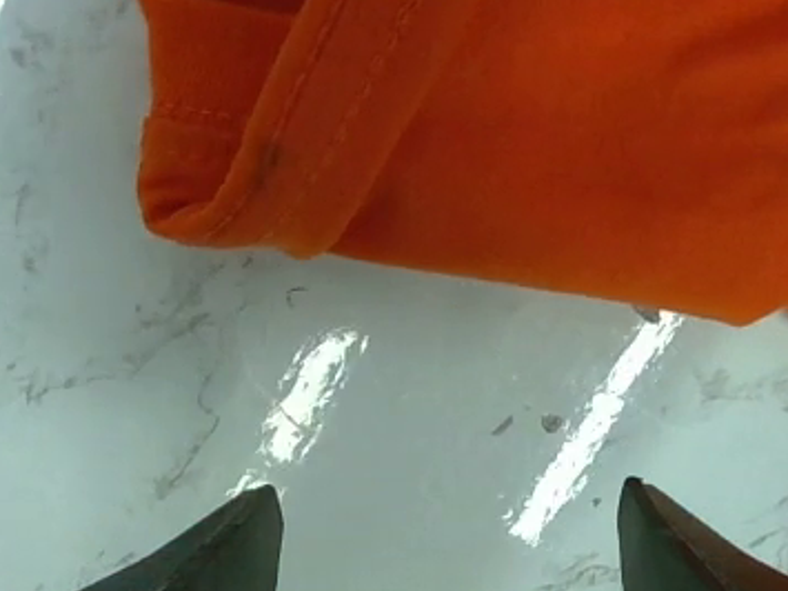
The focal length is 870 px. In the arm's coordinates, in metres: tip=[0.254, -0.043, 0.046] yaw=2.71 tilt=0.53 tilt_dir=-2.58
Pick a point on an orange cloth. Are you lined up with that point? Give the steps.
Orange cloth: pixel (731, 92)
Going straight down, the gripper lands at: (390, 416)
Error right in the picture: about 0.061 m
Error up in the picture: about 0.063 m
Picture right, in the arm's axes = (cos(yaw), sin(yaw)) = (cos(2.71), sin(2.71)) = (-0.908, 0.418)
Picture up, in the arm's axes = (-sin(yaw), cos(yaw)) = (-0.418, -0.908)
Move = error right * picture right + error up * picture up = 0.061 * (-0.908, 0.418) + 0.063 * (-0.418, -0.908) = (-0.082, -0.032) m
Goal = tip + move = (0.254, -0.043) + (-0.082, -0.032) = (0.172, -0.075) m
Length of the move = sqrt((-0.082)^2 + (-0.032)^2) = 0.088 m
Lined up (within 0.02 m)? 0.088 >= 0.02, so no
